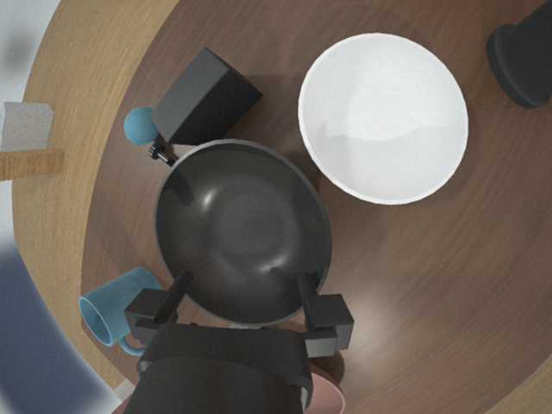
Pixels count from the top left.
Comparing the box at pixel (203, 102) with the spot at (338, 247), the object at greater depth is the spot at (338, 247).
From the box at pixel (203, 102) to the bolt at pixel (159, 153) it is 112 millimeters.
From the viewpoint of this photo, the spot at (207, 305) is 202 millimeters away.
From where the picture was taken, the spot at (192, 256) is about 224 millimeters away.
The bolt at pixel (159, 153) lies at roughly 228 millimeters from the camera.
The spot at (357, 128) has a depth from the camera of 181 millimeters.
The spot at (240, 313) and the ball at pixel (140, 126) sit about 207 millimeters from each other.
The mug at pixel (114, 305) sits 206 millimeters from the camera.
